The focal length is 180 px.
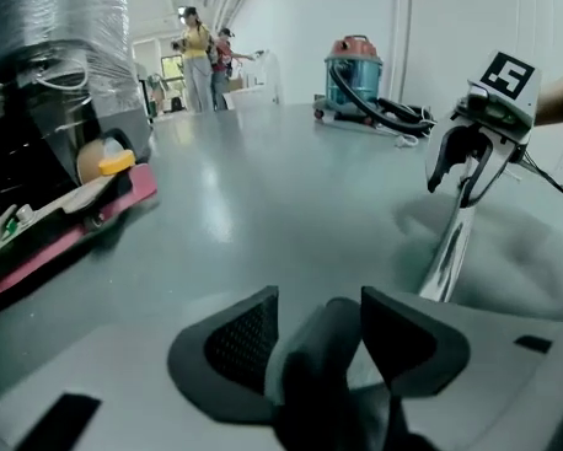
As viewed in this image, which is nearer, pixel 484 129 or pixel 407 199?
pixel 484 129

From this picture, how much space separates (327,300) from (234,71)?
4.129 meters

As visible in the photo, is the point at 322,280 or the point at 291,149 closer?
the point at 322,280

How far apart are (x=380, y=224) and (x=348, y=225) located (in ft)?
0.162

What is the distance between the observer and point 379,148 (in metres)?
0.501

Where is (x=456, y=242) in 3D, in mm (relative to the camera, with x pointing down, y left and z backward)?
(31, -226, -179)

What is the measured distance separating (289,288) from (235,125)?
91.2cm

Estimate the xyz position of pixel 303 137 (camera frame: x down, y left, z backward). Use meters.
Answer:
(-0.323, -0.071, -0.628)

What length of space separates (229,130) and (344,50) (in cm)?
68.7

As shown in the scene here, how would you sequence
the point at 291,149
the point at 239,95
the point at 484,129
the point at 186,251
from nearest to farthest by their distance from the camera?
the point at 484,129, the point at 186,251, the point at 291,149, the point at 239,95

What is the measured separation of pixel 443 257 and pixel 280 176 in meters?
0.328

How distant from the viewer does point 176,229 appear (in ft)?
0.936

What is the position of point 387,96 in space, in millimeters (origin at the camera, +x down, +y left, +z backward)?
(-822, -652, -877)

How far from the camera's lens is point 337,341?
0.142 m

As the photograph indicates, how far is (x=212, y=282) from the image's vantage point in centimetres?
21.0

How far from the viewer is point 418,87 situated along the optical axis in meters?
0.672

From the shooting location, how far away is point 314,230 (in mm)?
257

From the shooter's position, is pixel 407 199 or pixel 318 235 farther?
pixel 407 199

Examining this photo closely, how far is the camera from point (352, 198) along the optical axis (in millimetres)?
305

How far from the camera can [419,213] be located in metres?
0.253

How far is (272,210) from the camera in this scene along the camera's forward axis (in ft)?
0.986

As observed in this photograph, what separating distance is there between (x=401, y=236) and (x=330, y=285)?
127 mm

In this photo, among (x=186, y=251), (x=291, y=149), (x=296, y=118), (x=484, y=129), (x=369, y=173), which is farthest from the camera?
(x=296, y=118)
